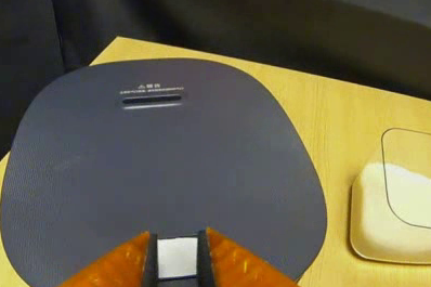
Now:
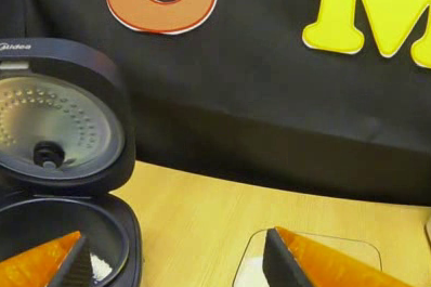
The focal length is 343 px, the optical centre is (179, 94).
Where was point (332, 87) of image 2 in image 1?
out of view
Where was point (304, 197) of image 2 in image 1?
[380, 93]
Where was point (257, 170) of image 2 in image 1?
[332, 63]
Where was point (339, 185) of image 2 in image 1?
[415, 85]
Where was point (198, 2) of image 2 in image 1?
out of view
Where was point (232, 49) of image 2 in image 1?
out of view
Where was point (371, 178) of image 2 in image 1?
out of view
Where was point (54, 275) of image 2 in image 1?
on the gripper
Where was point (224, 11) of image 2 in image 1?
out of view
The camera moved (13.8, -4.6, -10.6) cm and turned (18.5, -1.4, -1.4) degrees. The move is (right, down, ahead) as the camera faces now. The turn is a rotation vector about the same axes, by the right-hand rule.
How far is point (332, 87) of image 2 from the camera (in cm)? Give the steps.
Match in image 1: out of view, so can't triangulate
Depth by eye ≈ 55.1 cm
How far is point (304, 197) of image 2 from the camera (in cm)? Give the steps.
Match in image 1: (380, 93)
Lens distortion: too large to triangulate
Depth by eye ≈ 64.4 cm
